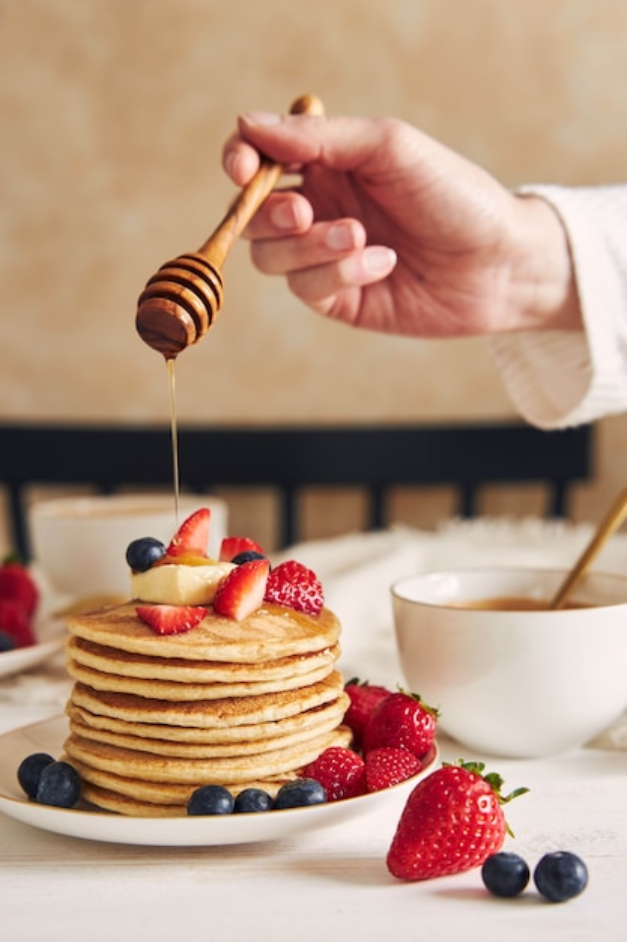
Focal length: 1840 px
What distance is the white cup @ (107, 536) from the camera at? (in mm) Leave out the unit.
1001
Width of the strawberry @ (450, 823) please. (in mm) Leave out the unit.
33
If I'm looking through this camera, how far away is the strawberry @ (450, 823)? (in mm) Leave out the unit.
596
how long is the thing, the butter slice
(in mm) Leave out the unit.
38
